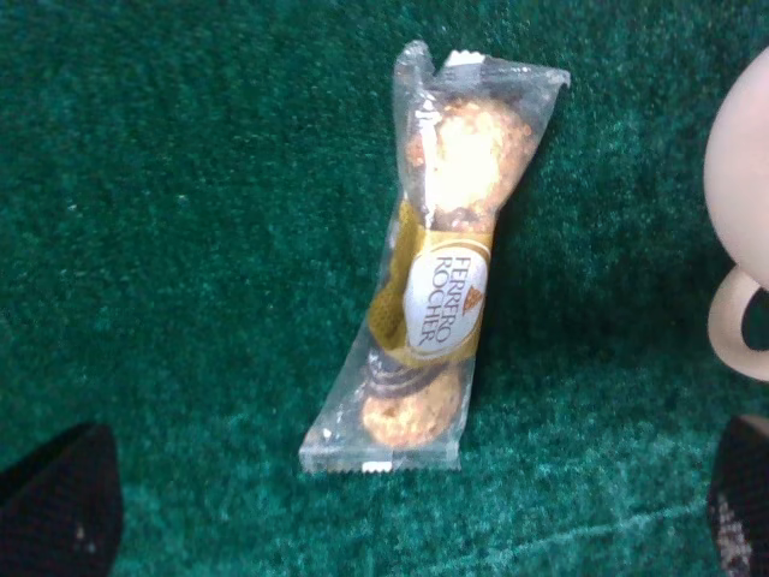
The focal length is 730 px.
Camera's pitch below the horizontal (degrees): 72
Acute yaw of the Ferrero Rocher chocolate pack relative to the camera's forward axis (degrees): 13
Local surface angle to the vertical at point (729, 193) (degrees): 19
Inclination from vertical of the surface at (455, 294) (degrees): 59
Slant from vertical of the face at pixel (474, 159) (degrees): 70
